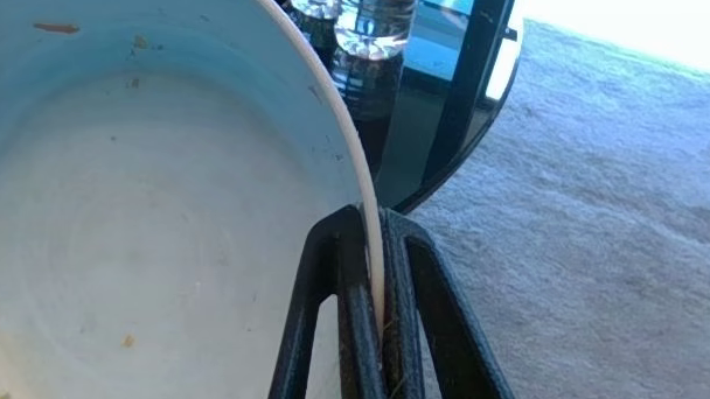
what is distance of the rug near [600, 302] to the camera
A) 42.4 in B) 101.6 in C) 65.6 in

A

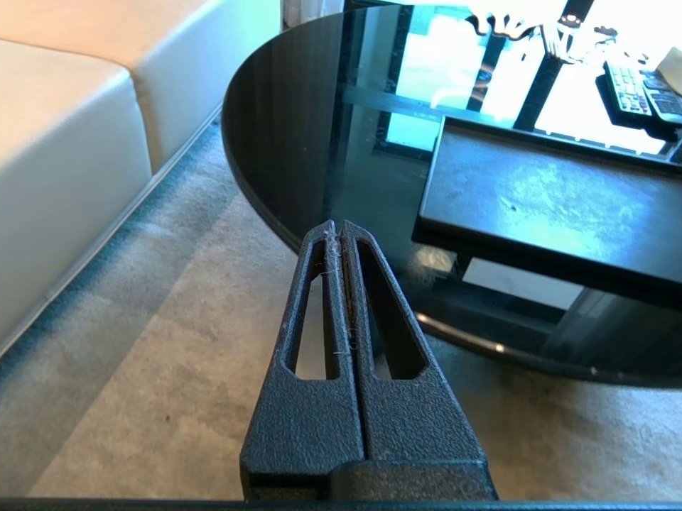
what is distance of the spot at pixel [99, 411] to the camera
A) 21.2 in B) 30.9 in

B

